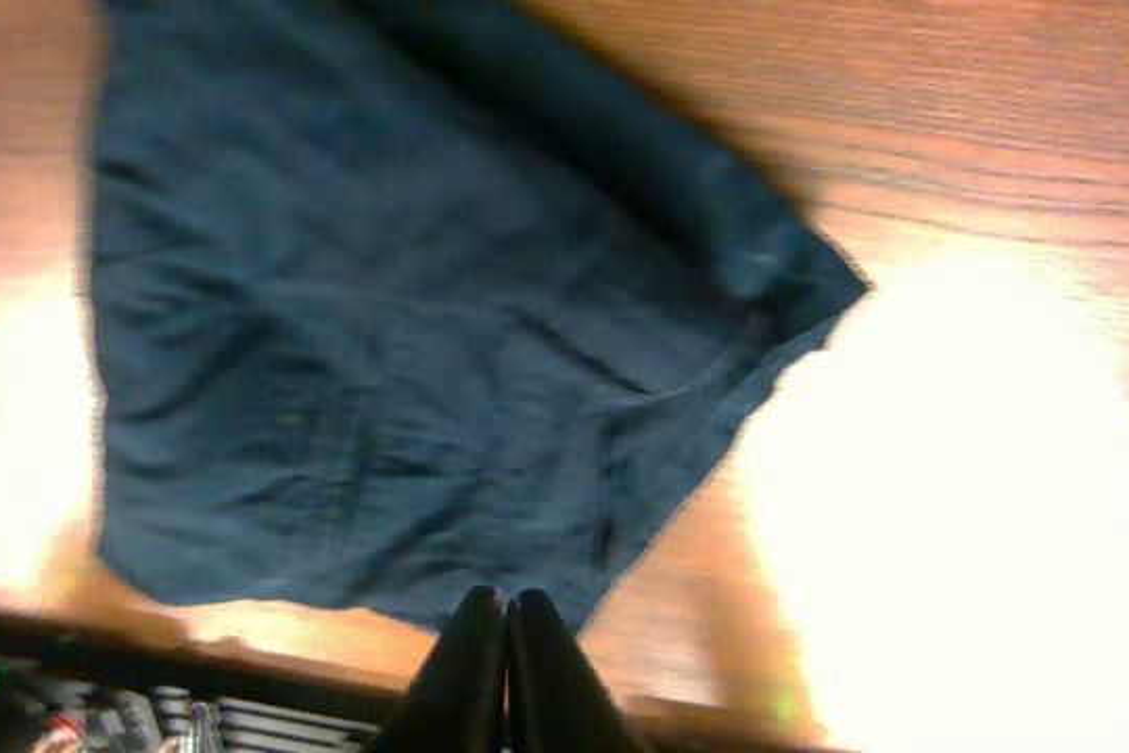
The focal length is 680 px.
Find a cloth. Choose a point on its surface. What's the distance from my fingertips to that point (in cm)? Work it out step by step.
Where the fingertips would meet: pixel (502, 623), depth ≈ 9.5 cm
Cloth: pixel (465, 293), depth ≈ 23.5 cm
Ahead = object depth - fingertip depth = 23.5 - 9.5 = 14.0 cm
Right of the fingertips ≈ -1.3 cm
Down from the fingertips ≈ -6.3 cm
Straight-line distance = √(ahead² + right² + down²) = √(14.0² + (-1.3)² + (-6.3)²) = 15.4 cm
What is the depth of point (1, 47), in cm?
24.7
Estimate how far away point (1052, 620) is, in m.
0.311
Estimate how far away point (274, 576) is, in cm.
31.2
